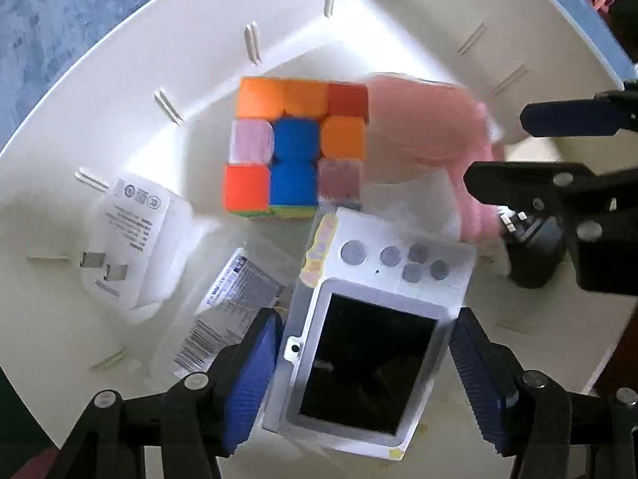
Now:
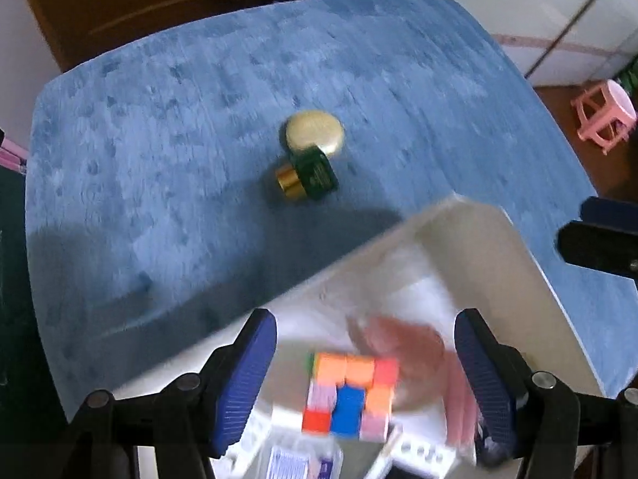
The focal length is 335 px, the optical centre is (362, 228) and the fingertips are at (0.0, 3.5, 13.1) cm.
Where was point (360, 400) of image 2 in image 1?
[312, 142]
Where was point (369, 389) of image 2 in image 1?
[324, 121]
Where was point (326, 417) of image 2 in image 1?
[261, 176]
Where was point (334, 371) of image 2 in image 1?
[265, 103]
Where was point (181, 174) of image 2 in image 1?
[101, 5]
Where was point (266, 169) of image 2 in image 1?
out of view
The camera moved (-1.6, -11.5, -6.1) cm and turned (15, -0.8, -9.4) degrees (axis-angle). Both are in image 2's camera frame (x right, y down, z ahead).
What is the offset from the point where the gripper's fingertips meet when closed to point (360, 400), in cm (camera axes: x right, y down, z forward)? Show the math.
Match in image 1: (312, 142)
Lens distortion: too large to triangulate
Depth by eye ~ 19.0 cm
Right of the camera ~ -0.1 cm
Down from the camera ~ 10.7 cm
Offset = (right, down, depth) - fingertips = (-0.1, 10.7, 19.0) - (0.0, 3.5, 13.1) = (-0.1, 7.2, 5.9) cm
Between the fingers? no
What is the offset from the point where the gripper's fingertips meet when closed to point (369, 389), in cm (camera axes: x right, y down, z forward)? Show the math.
Match in image 1: (324, 121)
Lens distortion: too large to triangulate
Depth by eye ~ 19.3 cm
Right of the camera ~ 0.5 cm
Down from the camera ~ 10.0 cm
Offset = (right, down, depth) - fingertips = (0.5, 10.0, 19.3) - (0.0, 3.5, 13.1) = (0.5, 6.5, 6.2) cm
Between the fingers? no
